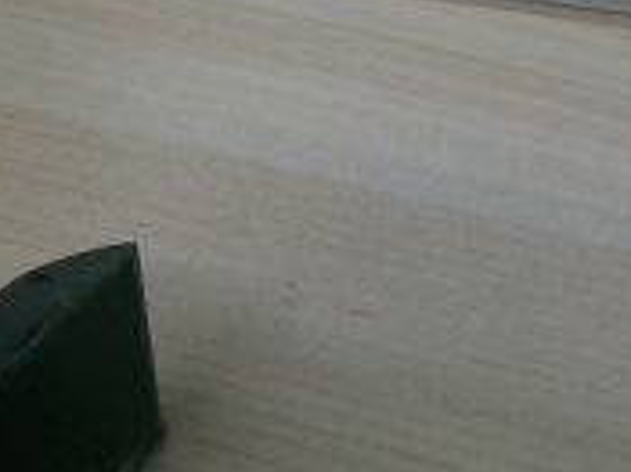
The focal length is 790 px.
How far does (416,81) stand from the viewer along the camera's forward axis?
11.9 cm

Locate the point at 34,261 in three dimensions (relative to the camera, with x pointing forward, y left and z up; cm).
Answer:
(11.6, 3.7, -0.3)

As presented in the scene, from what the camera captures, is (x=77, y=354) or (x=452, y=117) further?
(x=452, y=117)

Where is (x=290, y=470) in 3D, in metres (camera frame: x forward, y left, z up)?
(0.096, 0.003, -0.028)

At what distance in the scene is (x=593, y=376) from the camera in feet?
0.310

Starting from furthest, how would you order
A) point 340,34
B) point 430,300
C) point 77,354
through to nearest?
1. point 340,34
2. point 430,300
3. point 77,354

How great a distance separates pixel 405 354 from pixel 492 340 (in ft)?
0.037

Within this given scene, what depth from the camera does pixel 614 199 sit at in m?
0.105

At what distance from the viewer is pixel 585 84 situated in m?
0.114

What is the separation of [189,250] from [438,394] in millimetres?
40

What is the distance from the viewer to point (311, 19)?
12.8cm

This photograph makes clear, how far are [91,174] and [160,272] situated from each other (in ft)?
0.066

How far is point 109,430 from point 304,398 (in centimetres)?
2.8

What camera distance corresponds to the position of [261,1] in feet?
0.430

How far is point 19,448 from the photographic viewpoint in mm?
67

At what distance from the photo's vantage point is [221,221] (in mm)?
114

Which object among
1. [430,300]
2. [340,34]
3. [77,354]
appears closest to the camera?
[77,354]

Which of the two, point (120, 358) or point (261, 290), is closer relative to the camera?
point (120, 358)

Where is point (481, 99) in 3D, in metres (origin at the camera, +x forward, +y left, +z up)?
(0.116, -0.025, 0.021)

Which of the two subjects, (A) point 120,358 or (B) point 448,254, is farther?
(B) point 448,254

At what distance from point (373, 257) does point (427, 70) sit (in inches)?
1.28

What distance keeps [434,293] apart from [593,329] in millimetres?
21

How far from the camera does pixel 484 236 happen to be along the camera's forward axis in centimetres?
10.6
